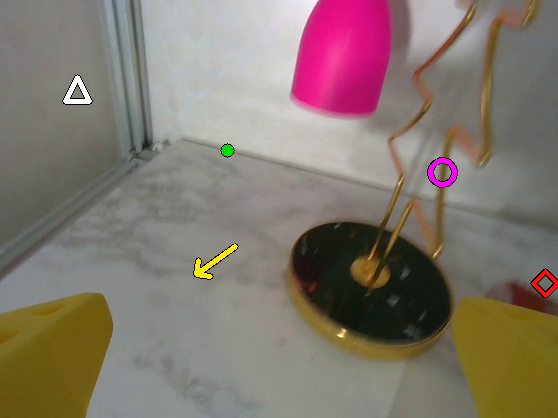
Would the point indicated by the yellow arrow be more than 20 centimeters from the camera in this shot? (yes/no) yes
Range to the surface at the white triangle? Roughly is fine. 41 centimeters
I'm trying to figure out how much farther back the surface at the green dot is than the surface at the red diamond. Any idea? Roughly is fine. 15 centimeters
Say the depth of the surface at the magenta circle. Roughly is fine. 21 centimeters
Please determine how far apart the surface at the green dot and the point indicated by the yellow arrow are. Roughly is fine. 25 centimeters
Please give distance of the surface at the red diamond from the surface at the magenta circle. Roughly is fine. 27 centimeters
